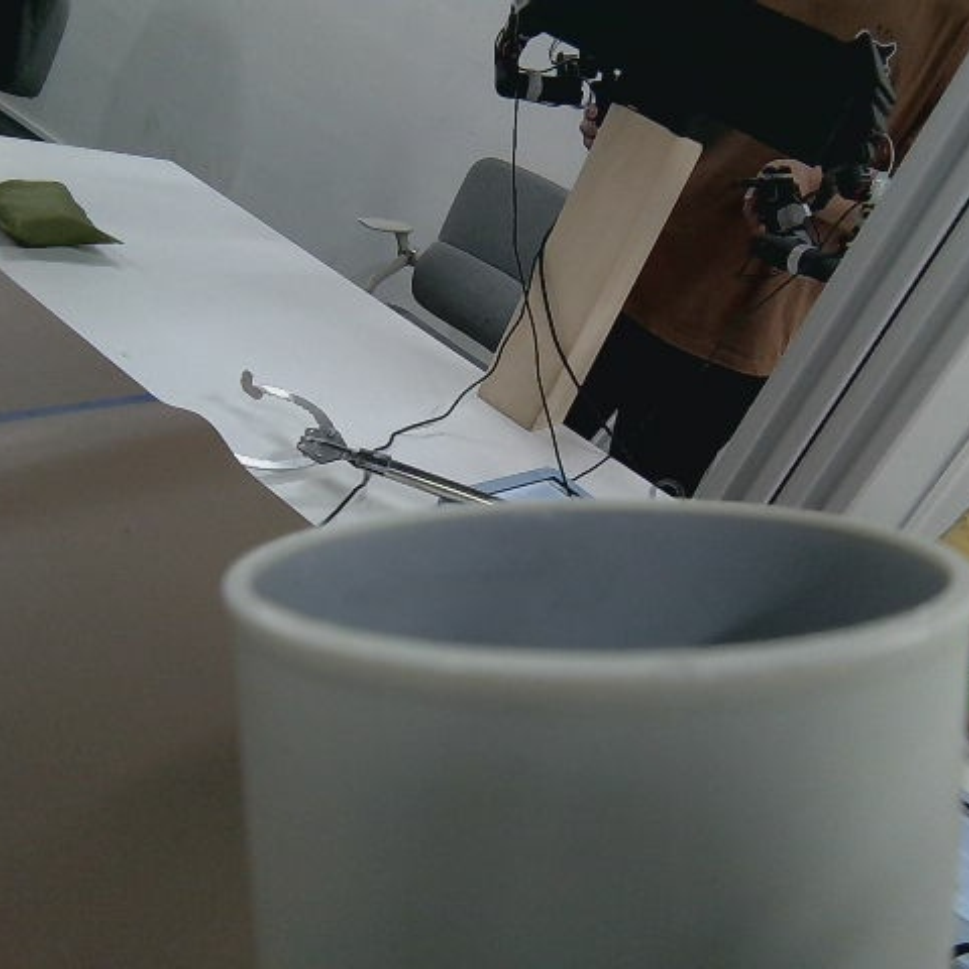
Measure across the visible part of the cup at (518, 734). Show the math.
Actual size ≈ 7.7 cm
Edge pixels: (241, 734), (963, 734)
Apparent size = 963 - 241 = 722 px
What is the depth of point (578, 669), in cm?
8.0
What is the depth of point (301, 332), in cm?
116.0
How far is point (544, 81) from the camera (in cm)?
109.0
